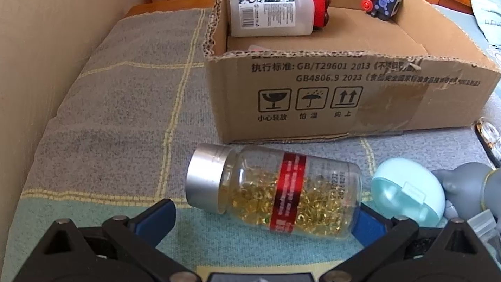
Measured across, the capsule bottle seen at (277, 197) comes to 4 cm.
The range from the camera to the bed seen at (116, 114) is 20 cm.
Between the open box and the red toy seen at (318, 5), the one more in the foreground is the open box.
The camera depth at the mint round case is 14 cm.
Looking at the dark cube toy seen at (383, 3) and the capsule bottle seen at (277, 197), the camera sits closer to the capsule bottle.
